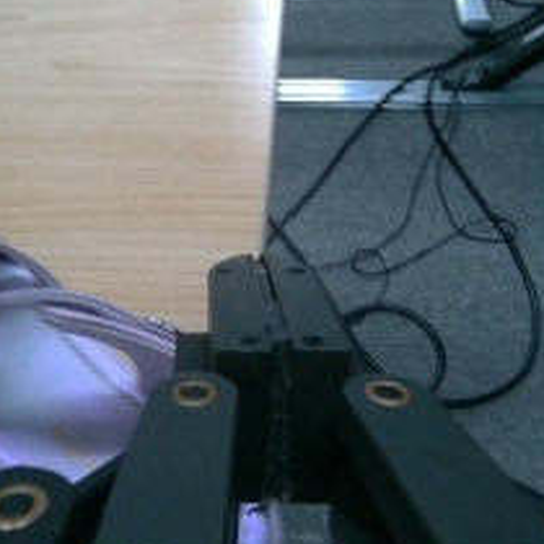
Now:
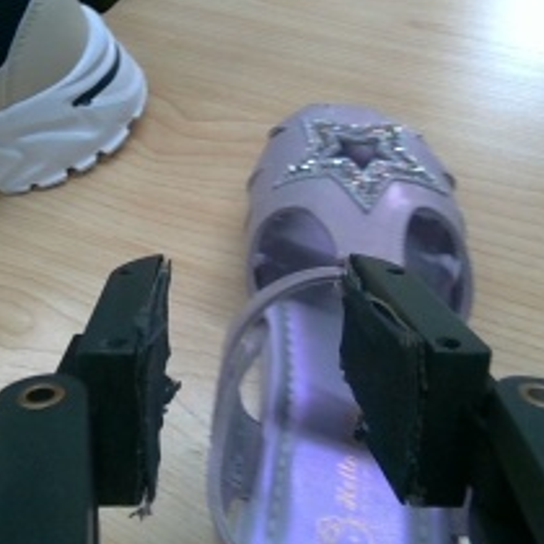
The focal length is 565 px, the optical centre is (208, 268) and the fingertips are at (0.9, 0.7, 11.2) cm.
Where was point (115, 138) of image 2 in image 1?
out of view
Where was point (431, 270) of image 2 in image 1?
[6, 283]
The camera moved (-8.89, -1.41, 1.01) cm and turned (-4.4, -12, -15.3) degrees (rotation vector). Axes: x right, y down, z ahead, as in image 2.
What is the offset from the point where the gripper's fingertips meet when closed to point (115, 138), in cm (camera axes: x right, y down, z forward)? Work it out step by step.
Match in image 1: out of view, so can't triangulate
Depth by eye: about 24.0 cm
Right of the camera = (x - centre x) * depth / focal length = (115 - 208) * 24.0 / 565 = -4.0 cm
Down from the camera = (y - centre y) * depth / focal length = (138 - 268) * 24.0 / 565 = -5.5 cm
Offset = (right, down, depth) - fingertips = (-4.0, -5.5, 24.0) - (0.9, 0.7, 11.2) = (-4.9, -6.2, 12.8) cm
Would closing now pinch that exact spot? no
